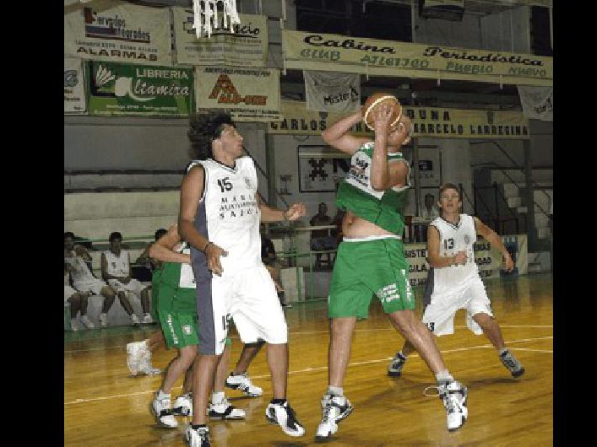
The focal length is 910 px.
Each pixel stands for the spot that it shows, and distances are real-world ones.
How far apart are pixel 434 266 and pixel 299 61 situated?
11464mm

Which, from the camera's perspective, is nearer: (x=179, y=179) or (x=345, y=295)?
(x=345, y=295)

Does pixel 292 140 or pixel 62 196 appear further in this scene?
pixel 292 140

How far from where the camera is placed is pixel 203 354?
209 inches

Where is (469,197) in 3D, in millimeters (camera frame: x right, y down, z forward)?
(5030, -756, 26537)

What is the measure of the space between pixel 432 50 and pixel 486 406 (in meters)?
15.5

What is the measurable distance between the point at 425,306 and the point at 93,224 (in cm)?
1162

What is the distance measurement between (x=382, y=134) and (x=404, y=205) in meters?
0.72

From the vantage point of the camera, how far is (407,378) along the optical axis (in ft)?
26.3

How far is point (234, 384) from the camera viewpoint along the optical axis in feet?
24.4

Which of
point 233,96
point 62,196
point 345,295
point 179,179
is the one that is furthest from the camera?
point 179,179

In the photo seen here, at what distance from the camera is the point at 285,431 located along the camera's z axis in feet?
18.4

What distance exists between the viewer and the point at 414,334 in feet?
18.4

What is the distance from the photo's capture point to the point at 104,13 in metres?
16.8

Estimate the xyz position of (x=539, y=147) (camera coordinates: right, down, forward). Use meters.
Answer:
(7.74, -2.46, 29.05)

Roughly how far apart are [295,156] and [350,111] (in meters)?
4.46

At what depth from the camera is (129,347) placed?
9.11m

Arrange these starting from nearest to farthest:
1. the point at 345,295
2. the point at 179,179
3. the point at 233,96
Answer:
the point at 345,295
the point at 233,96
the point at 179,179

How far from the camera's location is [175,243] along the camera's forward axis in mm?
6487

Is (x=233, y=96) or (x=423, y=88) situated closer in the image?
(x=233, y=96)

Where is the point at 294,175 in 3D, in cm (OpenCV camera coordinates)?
(-11, -127, 2364)

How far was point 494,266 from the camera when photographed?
2266 centimetres

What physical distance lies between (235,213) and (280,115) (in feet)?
43.7
